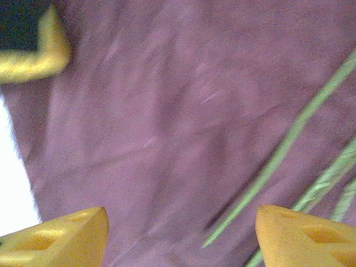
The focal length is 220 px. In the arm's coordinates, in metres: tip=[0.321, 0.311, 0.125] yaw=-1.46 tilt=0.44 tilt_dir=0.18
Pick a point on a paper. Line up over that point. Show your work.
Paper: at (15, 183)
Where the gripper would land: (184, 171)
Gap right in the image ≈ -0.165 m
Gap up in the image ≈ -0.011 m
Image right, in the arm's axes = (cos(yaw), sin(yaw)) = (cos(-1.46), sin(-1.46)) = (0.111, -0.994)
Image up, in the arm's axes = (-sin(yaw), cos(yaw)) = (0.994, 0.111)
Move = gap right · image right + gap up · image up = -0.165 · (0.111, -0.994) + (-0.011) · (0.994, 0.111) = (-0.029, 0.163) m
Goal = tip + move = (0.321, 0.311) + (-0.029, 0.163) = (0.292, 0.474) m
Length of the move = √((-0.029)² + 0.163²) = 0.166 m
Lined up already (within 0.02 m)? 0.166 ≥ 0.02, so no
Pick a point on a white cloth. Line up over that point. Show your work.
White cloth: at (11, 167)
Where the gripper would land: (184, 171)
Gap right in the image ≈ -0.168 m
Gap up in the image ≈ 0.006 m
Image right, in the arm's axes = (cos(yaw), sin(yaw)) = (cos(-1.46), sin(-1.46)) = (0.111, -0.994)
Image up, in the arm's axes = (-sin(yaw), cos(yaw)) = (0.994, 0.111)
Move = gap right · image right + gap up · image up = -0.168 · (0.111, -0.994) + 0.006 · (0.994, 0.111) = (-0.013, 0.168) m
Goal = tip + move = (0.321, 0.311) + (-0.013, 0.168) = (0.308, 0.479) m
Length of the move = √((-0.013)² + 0.168²) = 0.169 m
Lined up already (within 0.02 m)? 0.169 ≥ 0.02, so no
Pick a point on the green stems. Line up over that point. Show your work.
Green stems: at (289, 141)
Where the gripper would land: (184, 171)
Gap right in the image ≈ 0.097 m
Gap up in the image ≈ 0.025 m
Image right, in the arm's axes = (cos(yaw), sin(yaw)) = (cos(-1.46), sin(-1.46)) = (0.111, -0.994)
Image up, in the arm's axes = (-sin(yaw), cos(yaw)) = (0.994, 0.111)
Move = gap right · image right + gap up · image up = 0.097 · (0.111, -0.994) + 0.025 · (0.994, 0.111) = (0.036, -0.094) m
Goal = tip + move = (0.321, 0.311) + (0.036, -0.094) = (0.357, 0.217) m
Length of the move = √(0.036² + (-0.094)²) = 0.101 m
Lined up already (within 0.02 m)? 0.101 ≥ 0.02, so no
